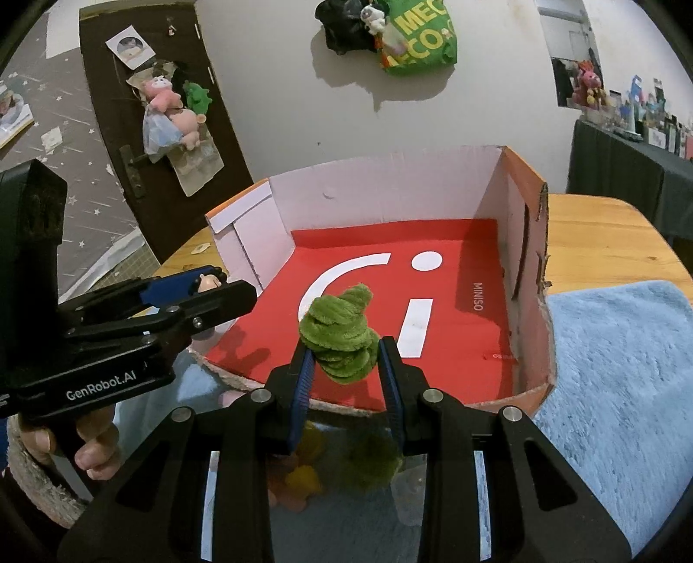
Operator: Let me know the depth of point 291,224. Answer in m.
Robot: 0.345 meters
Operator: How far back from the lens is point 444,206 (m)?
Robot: 0.259 meters
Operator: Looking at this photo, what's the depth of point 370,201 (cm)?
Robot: 29.1 centimeters
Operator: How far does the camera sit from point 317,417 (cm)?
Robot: 16.3 centimeters
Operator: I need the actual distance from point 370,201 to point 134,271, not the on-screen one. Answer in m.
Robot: 1.075 meters
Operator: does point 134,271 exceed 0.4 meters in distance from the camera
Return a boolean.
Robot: True
